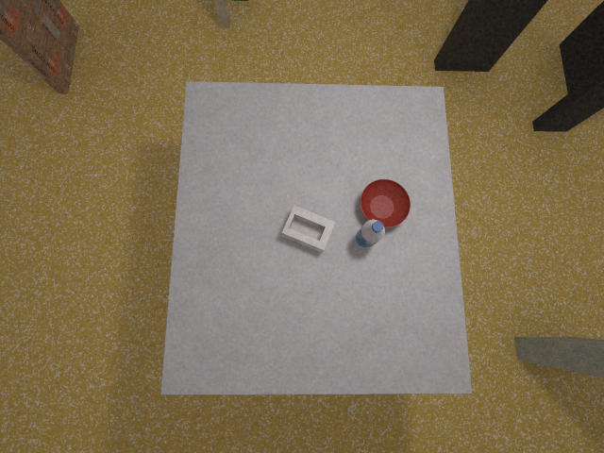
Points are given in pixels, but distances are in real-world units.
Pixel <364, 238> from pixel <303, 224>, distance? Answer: 8.3 inches.
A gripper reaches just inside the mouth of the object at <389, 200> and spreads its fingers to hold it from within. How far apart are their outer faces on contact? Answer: 6.1 inches.
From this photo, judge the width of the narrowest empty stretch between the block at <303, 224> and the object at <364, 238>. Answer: 3.0 inches.
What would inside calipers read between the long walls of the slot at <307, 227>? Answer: 1.9 inches.
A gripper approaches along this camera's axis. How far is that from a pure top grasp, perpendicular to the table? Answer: 13°.
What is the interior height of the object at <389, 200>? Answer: 1.7 inches.
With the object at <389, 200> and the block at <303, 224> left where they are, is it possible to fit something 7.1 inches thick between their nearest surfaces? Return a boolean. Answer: False
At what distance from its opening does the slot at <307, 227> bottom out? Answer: 1.7 inches.
